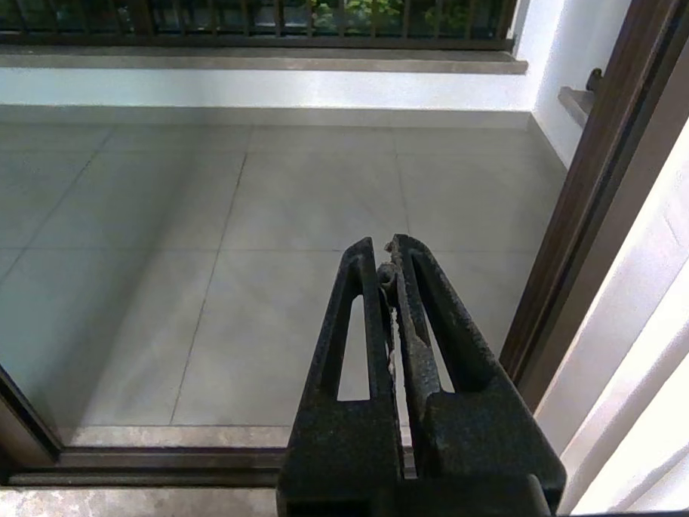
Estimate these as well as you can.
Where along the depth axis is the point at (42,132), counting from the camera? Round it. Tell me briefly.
Close to 6 feet.
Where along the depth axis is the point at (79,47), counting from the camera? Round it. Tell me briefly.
Close to 7 feet.
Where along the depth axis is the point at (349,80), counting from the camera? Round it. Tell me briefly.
Close to 6 feet.
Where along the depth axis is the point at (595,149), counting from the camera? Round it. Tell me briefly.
Close to 2 feet.
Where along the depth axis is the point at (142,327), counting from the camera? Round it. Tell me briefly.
Close to 4 feet.
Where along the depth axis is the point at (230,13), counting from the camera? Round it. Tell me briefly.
Close to 7 feet.
